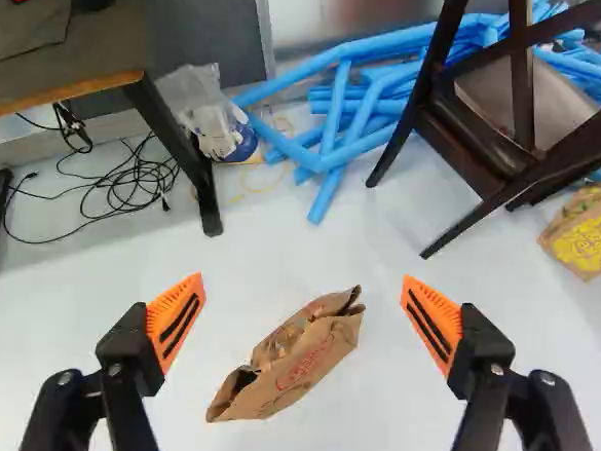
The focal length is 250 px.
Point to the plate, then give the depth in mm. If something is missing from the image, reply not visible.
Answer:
not visible
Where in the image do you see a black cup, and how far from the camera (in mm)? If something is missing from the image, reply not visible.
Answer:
not visible
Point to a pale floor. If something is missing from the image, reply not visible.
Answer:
<397, 413>
